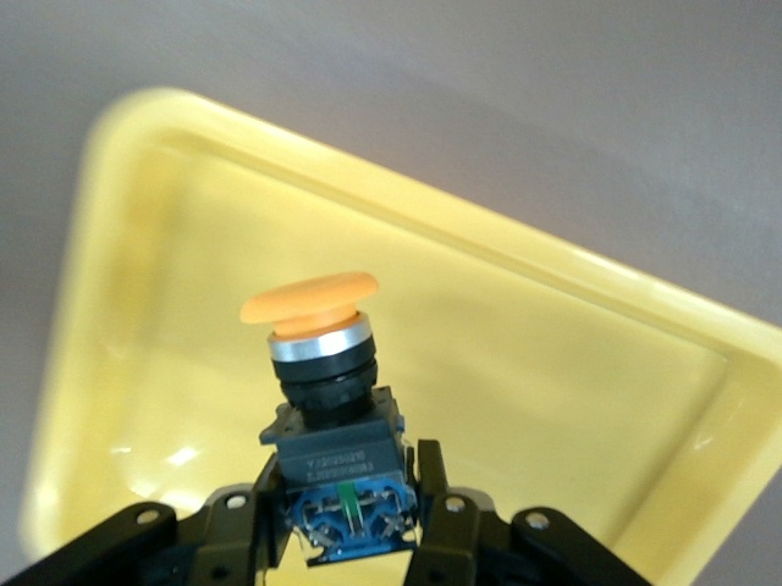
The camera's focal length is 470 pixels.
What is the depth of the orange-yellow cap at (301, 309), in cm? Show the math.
Physical size ≈ 3.5 cm
Opposite edges: (248, 323), (375, 291)
Apparent size = sqrt((375 - 248)^2 + (323 - 291)^2) = 131 px
Distance from the camera = focal length * physical size / apparent size = 470 * 3.5 / 131 = 12.6 cm
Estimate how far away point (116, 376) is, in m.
0.237
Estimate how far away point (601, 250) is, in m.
0.221
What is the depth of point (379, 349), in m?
0.238
